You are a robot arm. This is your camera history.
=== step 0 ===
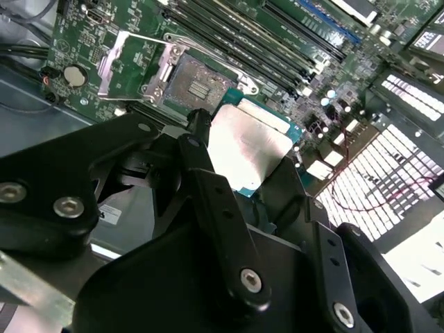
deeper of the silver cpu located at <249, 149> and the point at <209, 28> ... the point at <209, 28>
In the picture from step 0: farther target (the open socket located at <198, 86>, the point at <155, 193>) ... the open socket located at <198, 86>
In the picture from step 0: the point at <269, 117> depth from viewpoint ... 144mm
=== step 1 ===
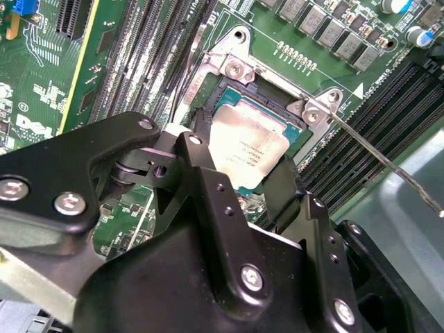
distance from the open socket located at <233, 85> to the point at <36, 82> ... 101mm
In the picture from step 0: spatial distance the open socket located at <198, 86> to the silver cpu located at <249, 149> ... 148mm
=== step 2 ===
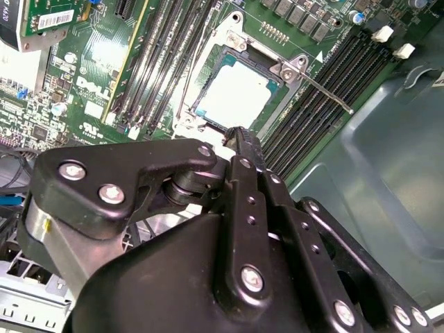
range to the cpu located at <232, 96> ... 209mm
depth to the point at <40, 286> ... 237mm
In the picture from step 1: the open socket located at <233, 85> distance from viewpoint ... 135mm
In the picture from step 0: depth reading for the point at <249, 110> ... 141mm
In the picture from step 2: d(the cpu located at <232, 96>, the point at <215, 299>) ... 167mm
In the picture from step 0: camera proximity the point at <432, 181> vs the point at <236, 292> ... the point at <236, 292>
